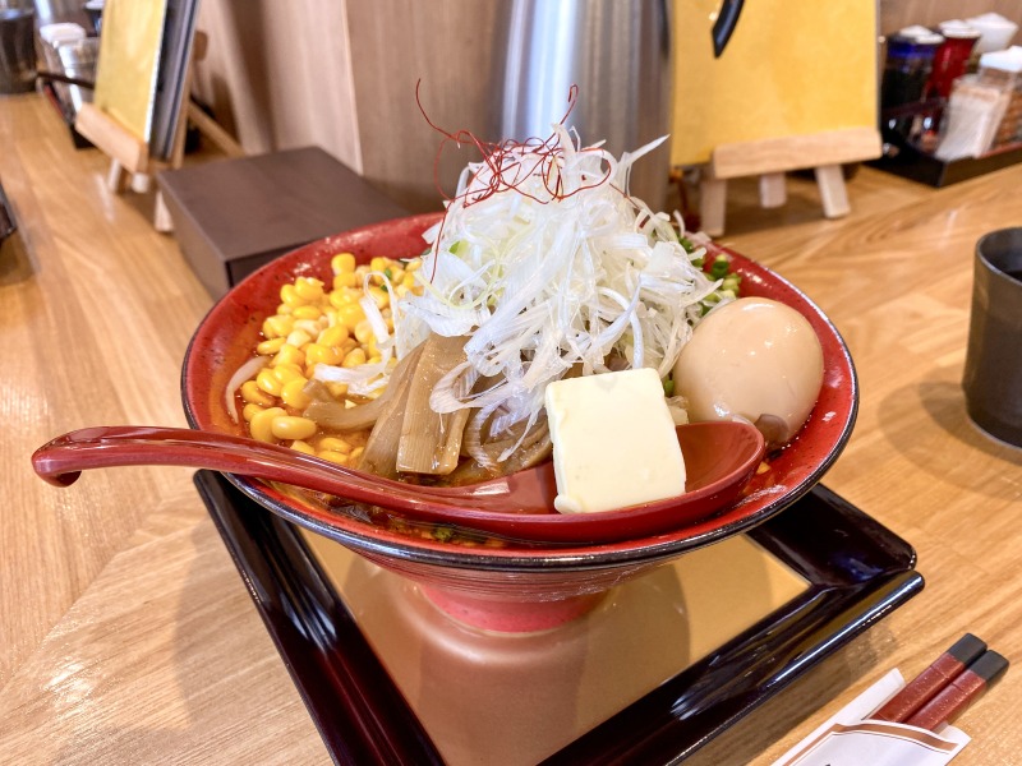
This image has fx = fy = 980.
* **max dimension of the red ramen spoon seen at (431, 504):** 174 millimetres
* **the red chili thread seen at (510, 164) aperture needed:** 56 millimetres
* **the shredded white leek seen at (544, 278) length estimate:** 120 millimetres
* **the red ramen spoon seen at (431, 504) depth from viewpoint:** 244 millimetres
